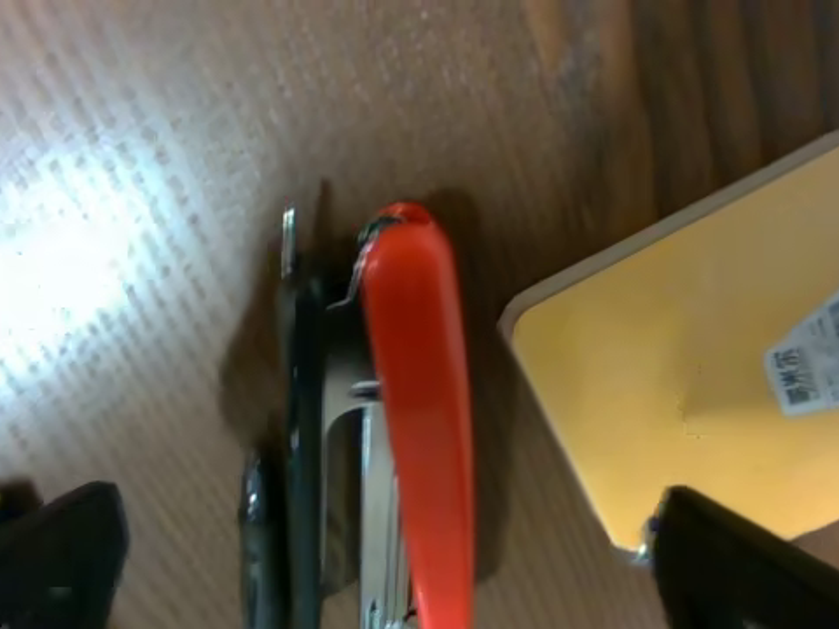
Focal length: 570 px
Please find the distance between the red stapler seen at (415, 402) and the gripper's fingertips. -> The red stapler seen at (415, 402) is 2.0 centimetres away.
